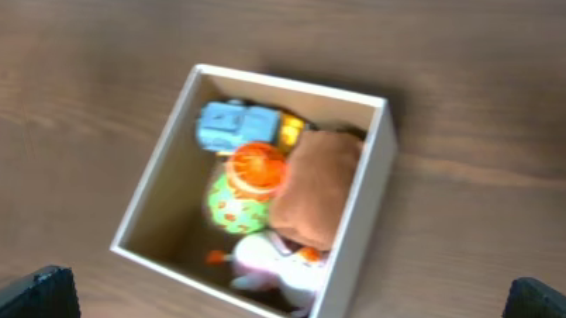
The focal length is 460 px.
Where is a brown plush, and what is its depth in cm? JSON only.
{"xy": [311, 194], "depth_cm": 36.8}
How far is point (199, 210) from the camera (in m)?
0.490
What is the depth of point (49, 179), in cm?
57.3
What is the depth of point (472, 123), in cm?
44.1
